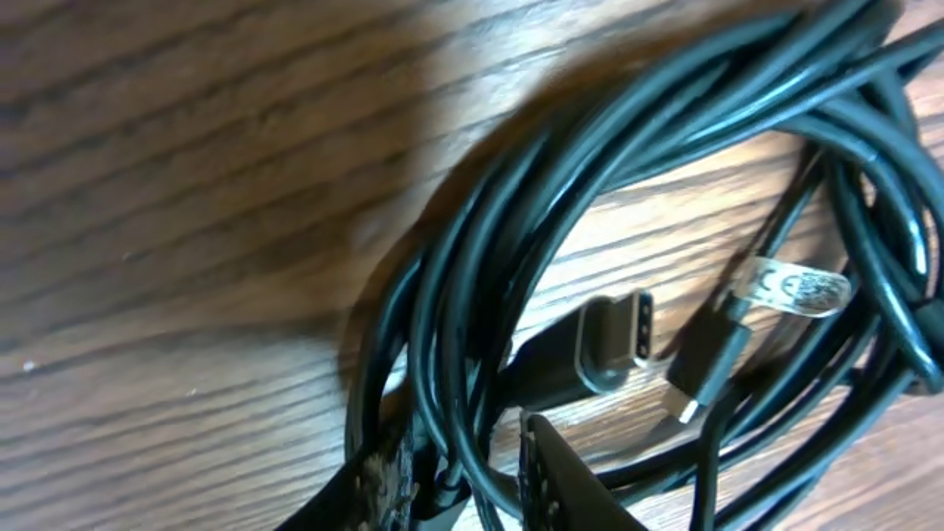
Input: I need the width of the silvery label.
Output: 1.1 cm
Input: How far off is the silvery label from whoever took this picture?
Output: 10.4 cm
